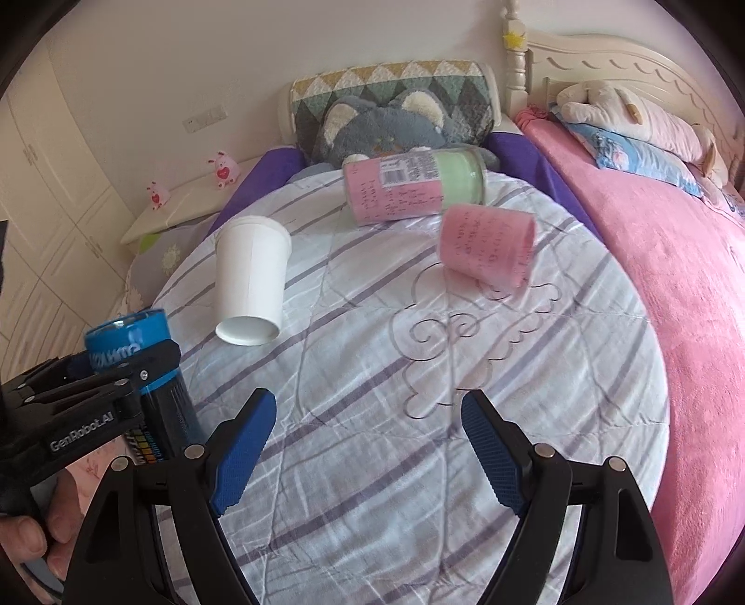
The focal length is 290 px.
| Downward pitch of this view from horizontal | 52 deg |
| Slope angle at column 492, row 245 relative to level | 50 deg |
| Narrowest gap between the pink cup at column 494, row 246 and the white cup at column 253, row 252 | 12.3 cm |
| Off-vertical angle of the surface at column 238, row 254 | 73 deg |
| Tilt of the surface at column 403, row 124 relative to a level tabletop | 51 deg |
